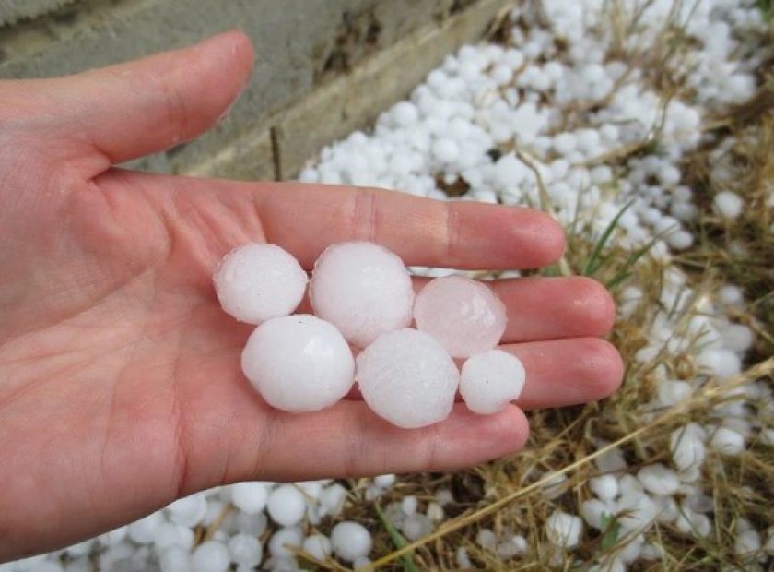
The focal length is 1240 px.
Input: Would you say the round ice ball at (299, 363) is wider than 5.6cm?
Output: no
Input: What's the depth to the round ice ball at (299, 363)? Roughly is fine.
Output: 28cm
